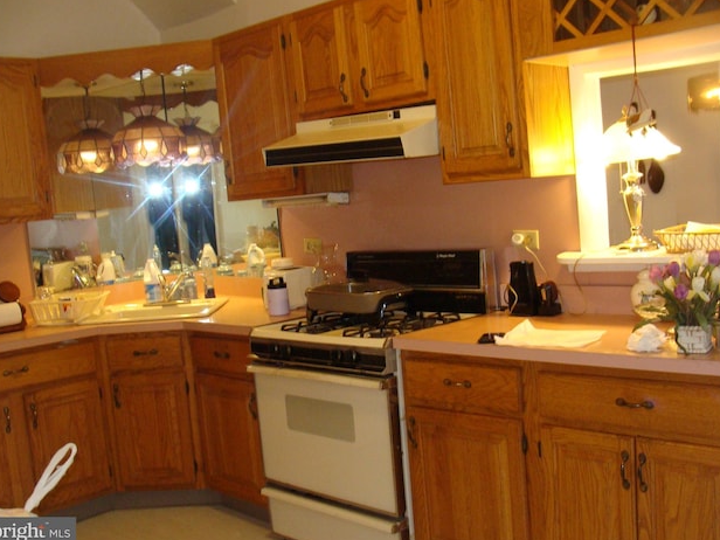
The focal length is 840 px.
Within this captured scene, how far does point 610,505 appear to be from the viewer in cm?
256

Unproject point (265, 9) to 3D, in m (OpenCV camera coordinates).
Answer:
(-0.49, -1.36, 4.35)

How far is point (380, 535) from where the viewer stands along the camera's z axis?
3.14 metres

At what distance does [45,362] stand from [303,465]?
51.9 inches

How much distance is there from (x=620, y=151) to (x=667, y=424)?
1101 mm

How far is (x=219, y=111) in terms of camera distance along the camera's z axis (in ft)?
13.7

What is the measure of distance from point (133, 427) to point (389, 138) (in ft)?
6.28

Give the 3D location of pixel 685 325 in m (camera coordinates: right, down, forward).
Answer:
(0.92, 0.16, 2.37)

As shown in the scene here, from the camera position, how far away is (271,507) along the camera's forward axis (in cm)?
358

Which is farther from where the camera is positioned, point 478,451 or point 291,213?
point 291,213

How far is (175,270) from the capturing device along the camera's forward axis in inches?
186

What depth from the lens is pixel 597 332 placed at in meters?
2.79

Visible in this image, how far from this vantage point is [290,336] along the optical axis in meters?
3.33

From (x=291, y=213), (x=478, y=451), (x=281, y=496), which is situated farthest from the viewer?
(x=291, y=213)

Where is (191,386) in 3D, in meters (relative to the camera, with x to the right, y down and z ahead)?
(-0.80, 0.55, 3.95)

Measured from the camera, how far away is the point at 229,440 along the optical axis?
12.6 feet

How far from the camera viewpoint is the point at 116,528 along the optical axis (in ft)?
12.8

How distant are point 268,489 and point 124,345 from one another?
3.29ft

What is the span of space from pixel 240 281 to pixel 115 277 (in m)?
0.72

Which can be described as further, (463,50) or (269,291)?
(269,291)

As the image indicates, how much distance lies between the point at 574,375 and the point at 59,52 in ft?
11.6

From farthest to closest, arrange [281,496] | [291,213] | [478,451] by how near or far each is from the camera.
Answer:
[291,213], [281,496], [478,451]
